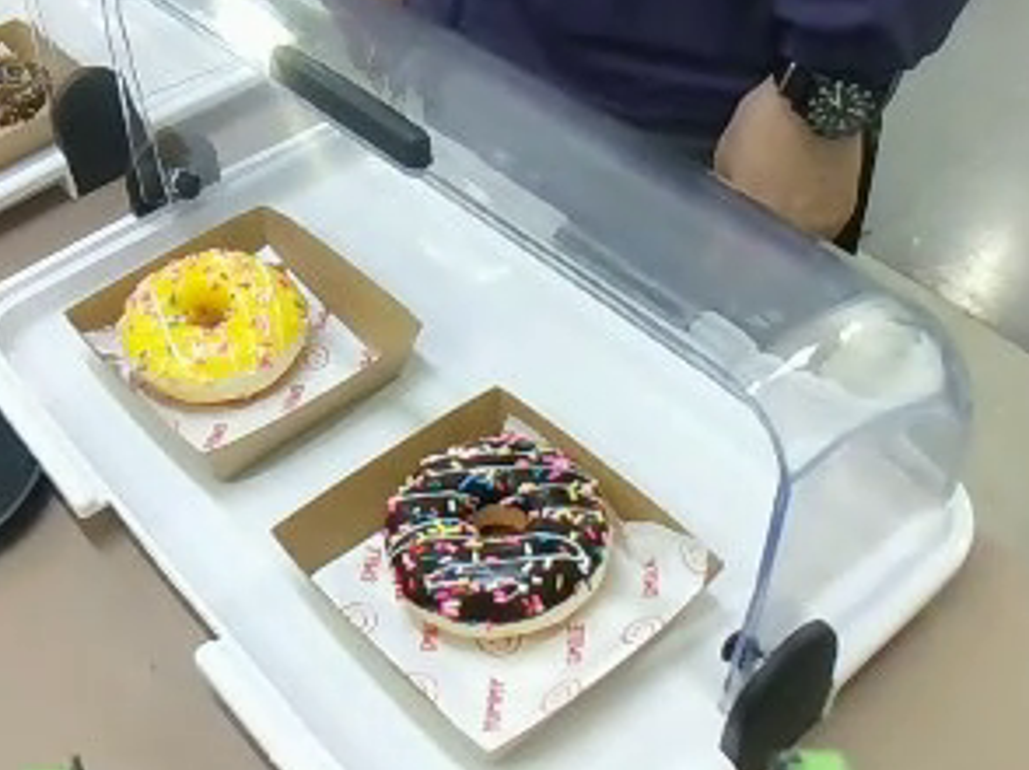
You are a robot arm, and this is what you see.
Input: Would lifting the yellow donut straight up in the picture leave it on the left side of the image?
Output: yes
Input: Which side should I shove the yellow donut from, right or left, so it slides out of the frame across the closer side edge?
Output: right
